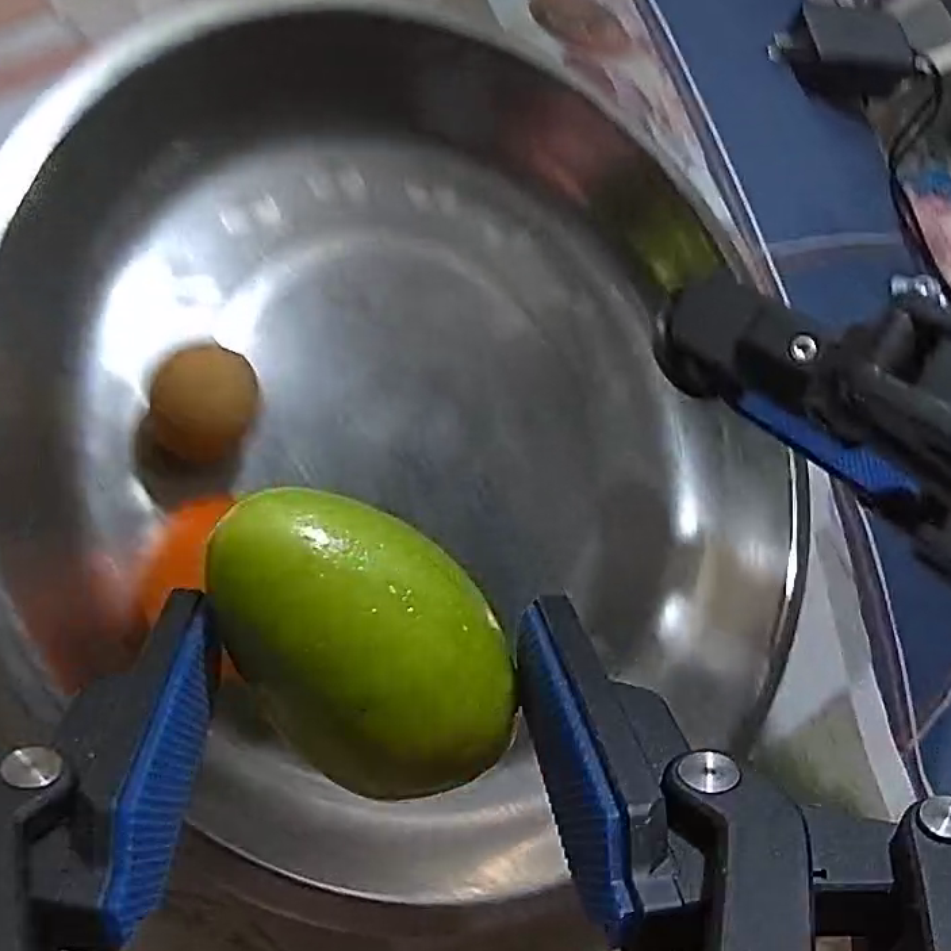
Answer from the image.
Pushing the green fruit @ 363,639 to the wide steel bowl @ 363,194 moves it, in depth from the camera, farther
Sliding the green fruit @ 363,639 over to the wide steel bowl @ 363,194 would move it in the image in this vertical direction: up.
